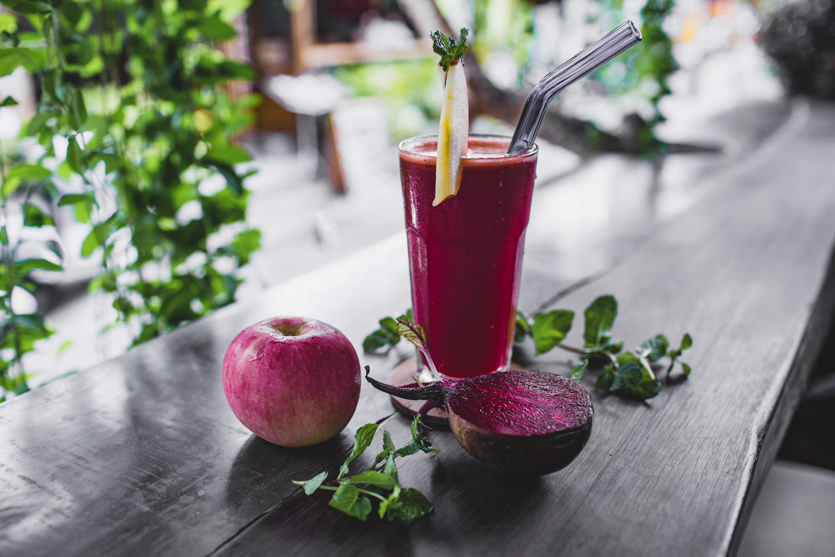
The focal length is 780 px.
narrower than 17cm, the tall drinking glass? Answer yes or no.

Yes.

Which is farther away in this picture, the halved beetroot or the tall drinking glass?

The tall drinking glass.

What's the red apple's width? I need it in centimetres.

7.8cm.

